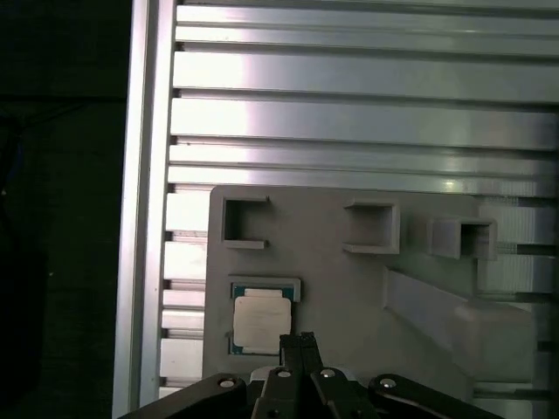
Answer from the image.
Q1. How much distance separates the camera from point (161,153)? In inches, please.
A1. 11.3 inches.

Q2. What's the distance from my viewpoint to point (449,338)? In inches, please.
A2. 6.2 inches.

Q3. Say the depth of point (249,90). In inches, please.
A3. 11.4 inches.

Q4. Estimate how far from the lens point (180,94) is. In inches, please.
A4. 11.5 inches.

